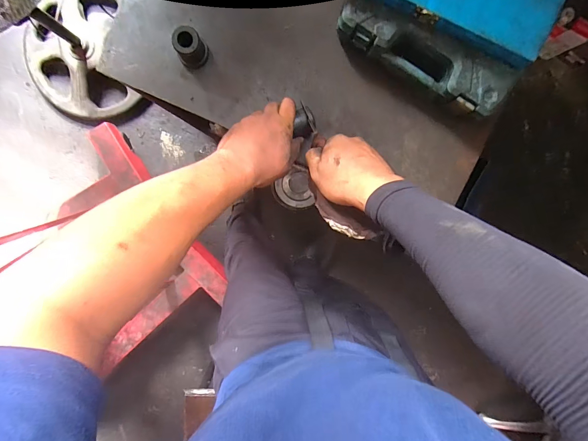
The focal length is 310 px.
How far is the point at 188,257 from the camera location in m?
1.146

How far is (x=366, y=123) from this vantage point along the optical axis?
0.522 metres

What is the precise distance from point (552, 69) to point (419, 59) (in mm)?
1205

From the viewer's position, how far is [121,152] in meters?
1.100

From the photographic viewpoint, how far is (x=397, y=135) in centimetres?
52.0

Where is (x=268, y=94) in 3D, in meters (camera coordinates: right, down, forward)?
(-0.042, -0.205, 0.509)

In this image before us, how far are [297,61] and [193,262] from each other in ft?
2.783

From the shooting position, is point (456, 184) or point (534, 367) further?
point (456, 184)

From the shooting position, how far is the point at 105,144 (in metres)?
1.076

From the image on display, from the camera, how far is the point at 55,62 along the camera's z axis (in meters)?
1.233

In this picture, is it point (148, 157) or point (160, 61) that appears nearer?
point (160, 61)

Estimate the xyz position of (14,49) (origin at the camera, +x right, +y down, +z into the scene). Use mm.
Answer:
(-1111, -677, 1239)

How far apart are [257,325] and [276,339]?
2.01 inches

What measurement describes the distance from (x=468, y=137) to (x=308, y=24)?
0.316m

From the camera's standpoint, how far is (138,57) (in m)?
0.501

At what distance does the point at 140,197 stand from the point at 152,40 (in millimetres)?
357

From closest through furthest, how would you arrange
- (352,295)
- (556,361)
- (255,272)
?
(556,361) < (255,272) < (352,295)

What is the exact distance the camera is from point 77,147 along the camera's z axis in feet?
4.282

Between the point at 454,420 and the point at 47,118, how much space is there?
5.518ft

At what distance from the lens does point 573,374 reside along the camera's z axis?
0.693 ft

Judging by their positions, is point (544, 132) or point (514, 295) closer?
point (514, 295)

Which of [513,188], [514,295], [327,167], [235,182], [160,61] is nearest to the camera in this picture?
[514,295]

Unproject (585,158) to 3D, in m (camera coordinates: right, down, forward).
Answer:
(1.264, -0.271, 1.357)
